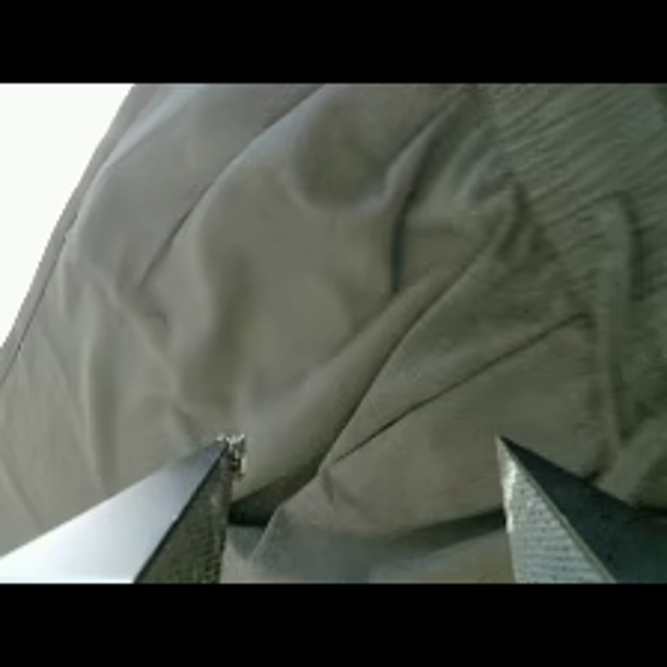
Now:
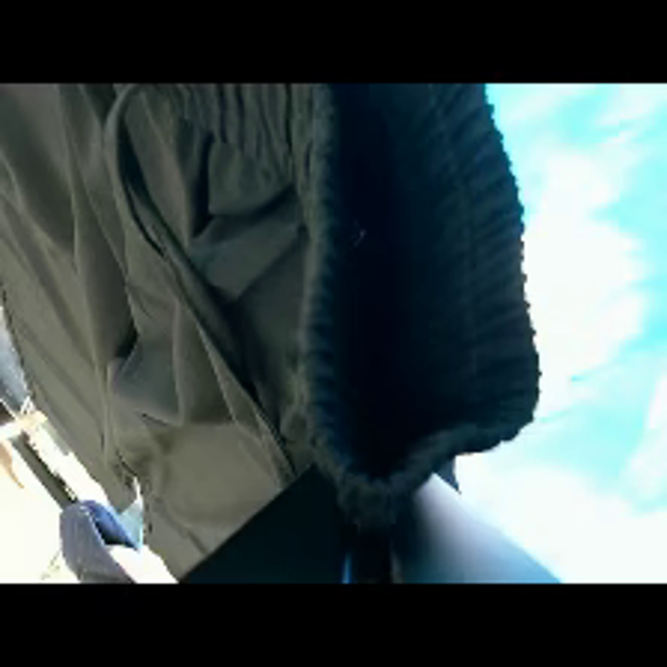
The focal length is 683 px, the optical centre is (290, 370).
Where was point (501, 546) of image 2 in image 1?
on the gripper
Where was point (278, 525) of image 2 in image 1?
on the gripper
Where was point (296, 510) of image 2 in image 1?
on the gripper
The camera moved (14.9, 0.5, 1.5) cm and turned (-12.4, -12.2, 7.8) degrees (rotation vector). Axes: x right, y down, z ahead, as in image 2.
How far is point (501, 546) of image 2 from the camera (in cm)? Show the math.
Same point in image 1: it moves with the camera, so can't triangulate
Depth by eye ≈ 11.1 cm
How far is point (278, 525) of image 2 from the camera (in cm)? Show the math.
Same point in image 1: it moves with the camera, so can't triangulate
Depth by eye ≈ 11.6 cm
